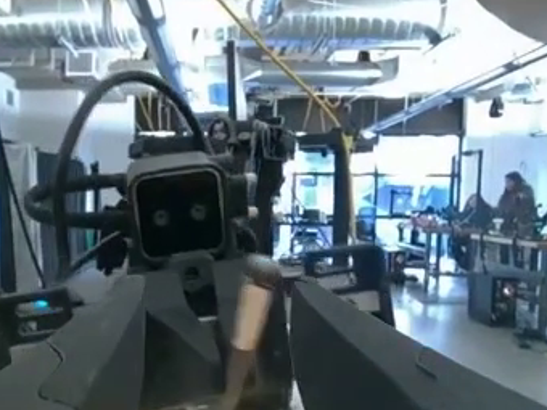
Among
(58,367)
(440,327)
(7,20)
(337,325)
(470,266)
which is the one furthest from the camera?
(470,266)

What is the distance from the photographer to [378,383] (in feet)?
0.239

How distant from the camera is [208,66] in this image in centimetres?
510.7

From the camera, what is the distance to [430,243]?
5.727 metres

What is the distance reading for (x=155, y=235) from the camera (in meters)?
0.247

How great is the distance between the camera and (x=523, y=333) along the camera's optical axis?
4.759m

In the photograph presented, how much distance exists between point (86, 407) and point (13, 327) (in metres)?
0.183

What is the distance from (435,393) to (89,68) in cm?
571.0

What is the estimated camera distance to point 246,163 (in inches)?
19.10

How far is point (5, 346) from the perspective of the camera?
8.17 inches

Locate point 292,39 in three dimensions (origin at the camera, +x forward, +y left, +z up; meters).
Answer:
(4.683, -0.133, 1.428)

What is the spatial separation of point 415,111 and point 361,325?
5859mm

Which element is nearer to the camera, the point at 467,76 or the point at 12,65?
the point at 12,65

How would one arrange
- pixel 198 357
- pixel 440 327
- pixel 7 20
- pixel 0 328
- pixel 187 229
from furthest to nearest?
pixel 440 327, pixel 7 20, pixel 187 229, pixel 0 328, pixel 198 357

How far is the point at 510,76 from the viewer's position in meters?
5.787

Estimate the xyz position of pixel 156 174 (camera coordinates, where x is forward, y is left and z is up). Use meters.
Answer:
(0.240, 0.055, 0.014)

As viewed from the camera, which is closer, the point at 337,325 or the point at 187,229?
the point at 337,325

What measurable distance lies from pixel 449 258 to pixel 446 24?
2329 mm

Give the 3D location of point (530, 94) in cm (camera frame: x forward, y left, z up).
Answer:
(573.4, -246.8, 108.2)

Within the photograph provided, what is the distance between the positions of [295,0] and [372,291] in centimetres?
469.4

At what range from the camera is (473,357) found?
4099 mm

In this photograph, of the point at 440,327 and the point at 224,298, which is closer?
the point at 224,298

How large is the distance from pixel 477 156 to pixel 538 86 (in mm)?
866
